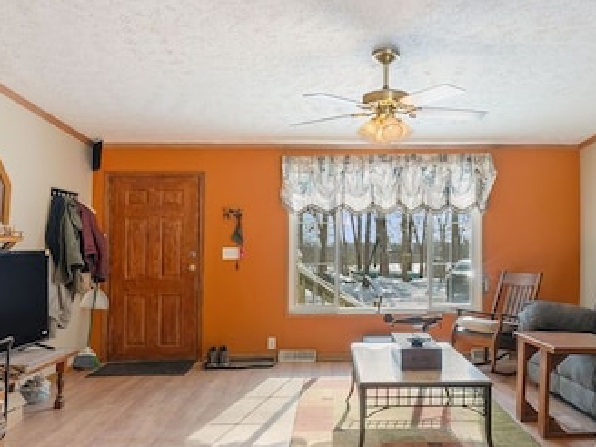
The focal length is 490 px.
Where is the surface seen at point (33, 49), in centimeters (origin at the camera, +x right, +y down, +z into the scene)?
(-162, -106, 328)

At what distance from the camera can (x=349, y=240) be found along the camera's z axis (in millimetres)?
5483

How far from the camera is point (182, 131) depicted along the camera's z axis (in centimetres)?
510

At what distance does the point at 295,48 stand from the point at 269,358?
3.34 m

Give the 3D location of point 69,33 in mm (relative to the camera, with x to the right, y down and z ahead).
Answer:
(-1283, -1070, 3012)

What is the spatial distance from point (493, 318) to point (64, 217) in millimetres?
4126

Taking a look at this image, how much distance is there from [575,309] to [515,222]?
5.09 feet

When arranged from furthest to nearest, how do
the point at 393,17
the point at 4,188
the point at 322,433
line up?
1. the point at 4,188
2. the point at 322,433
3. the point at 393,17

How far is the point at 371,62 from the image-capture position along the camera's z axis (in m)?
3.25

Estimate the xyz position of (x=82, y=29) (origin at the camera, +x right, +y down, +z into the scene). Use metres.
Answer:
(-1.19, -1.07, 2.95)

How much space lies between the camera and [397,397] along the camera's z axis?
12.6 ft

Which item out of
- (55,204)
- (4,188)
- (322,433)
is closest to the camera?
(322,433)

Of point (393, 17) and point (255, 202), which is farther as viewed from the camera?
point (255, 202)

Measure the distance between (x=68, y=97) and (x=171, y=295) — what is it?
2268 millimetres

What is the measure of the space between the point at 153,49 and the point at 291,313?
3151mm

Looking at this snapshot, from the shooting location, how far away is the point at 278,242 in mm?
5461

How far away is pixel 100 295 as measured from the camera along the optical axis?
516cm

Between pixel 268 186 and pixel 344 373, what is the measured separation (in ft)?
7.12

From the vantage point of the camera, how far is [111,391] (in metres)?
4.28

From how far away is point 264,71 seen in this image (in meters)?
3.45

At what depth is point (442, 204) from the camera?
5.28 meters

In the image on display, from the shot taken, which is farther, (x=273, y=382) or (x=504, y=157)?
(x=504, y=157)

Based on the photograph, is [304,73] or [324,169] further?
[324,169]
